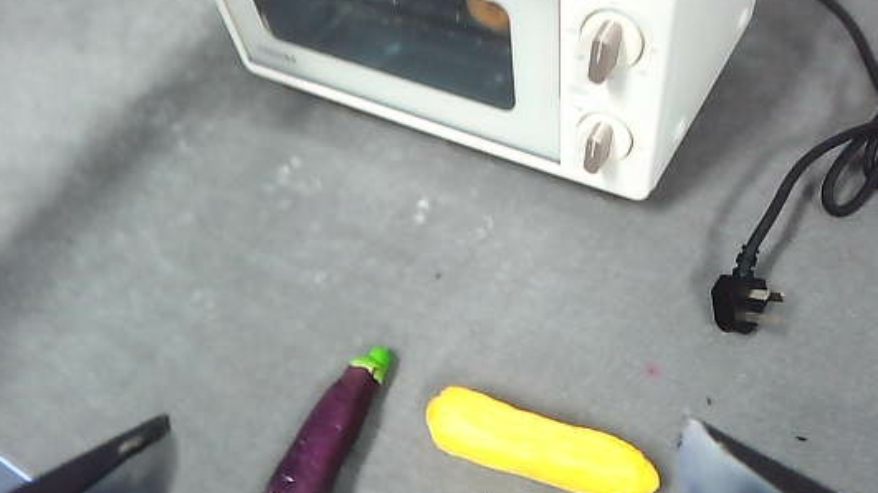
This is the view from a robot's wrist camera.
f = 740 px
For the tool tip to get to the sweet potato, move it 6.8 centimeters left, 17.9 centimeters down and 23.6 centimeters forward.
